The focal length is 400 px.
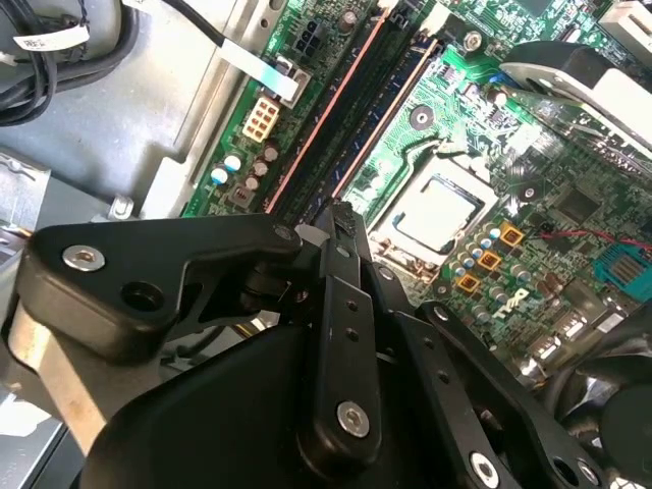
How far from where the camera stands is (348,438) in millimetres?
60

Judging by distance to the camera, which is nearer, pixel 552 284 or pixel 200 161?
pixel 200 161

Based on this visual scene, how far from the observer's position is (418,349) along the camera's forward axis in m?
0.088

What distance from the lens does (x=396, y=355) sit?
0.092 meters

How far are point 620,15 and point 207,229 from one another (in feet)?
0.636

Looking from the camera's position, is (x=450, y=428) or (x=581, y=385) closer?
(x=450, y=428)

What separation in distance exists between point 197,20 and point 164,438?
169 millimetres

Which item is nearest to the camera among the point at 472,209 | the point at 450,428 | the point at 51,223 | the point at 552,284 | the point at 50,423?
the point at 450,428

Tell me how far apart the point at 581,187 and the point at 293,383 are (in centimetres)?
21.3

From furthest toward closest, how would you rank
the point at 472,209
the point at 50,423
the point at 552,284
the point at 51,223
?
the point at 552,284, the point at 472,209, the point at 51,223, the point at 50,423

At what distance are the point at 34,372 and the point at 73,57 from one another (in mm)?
170

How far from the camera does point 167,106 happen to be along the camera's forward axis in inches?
8.20

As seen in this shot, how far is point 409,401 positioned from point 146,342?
0.167 feet

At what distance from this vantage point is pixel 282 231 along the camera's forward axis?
11.4 centimetres

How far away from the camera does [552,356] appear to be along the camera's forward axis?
0.874 feet

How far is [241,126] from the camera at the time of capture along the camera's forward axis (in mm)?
198

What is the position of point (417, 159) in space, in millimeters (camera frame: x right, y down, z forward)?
(47, -43, 207)

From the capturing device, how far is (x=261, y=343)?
79 millimetres

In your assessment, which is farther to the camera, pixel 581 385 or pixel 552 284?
pixel 552 284

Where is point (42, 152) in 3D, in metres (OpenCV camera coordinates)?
(-0.154, -0.050, 0.218)

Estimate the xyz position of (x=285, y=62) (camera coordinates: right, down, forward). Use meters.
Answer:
(-0.017, -0.079, 0.176)

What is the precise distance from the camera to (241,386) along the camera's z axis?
0.067 m

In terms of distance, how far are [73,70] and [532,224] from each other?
9.84 inches
